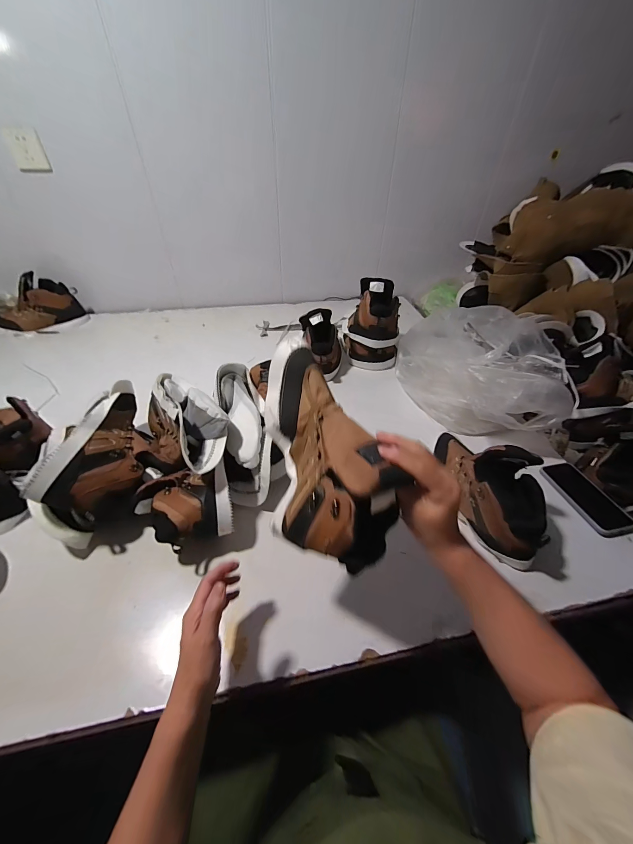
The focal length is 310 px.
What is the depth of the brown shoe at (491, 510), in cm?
56.9
